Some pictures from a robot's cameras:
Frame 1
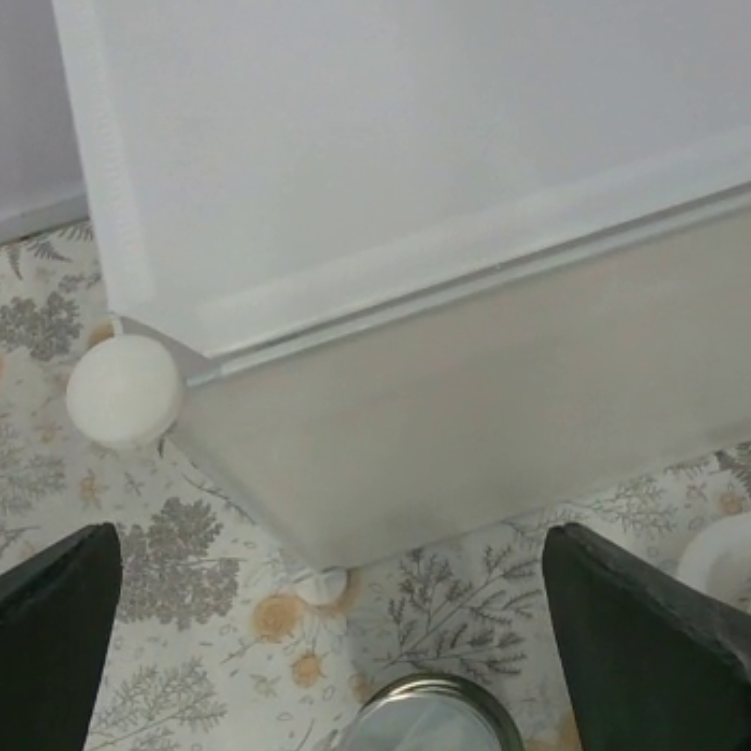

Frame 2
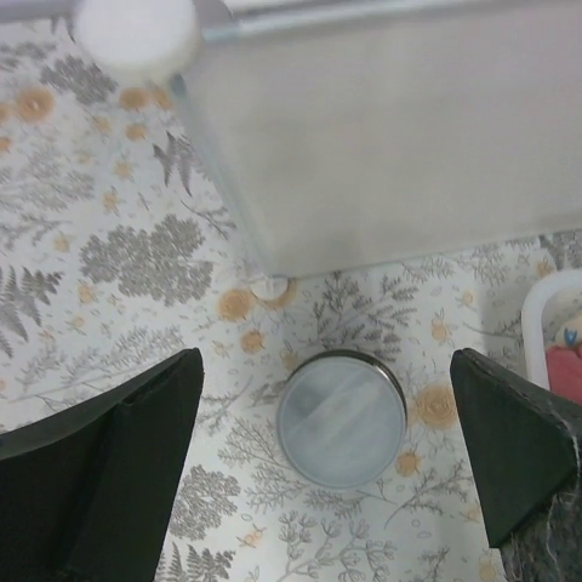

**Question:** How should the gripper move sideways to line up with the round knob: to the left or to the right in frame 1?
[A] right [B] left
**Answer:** B

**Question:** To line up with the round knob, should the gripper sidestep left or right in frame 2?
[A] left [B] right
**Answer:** A

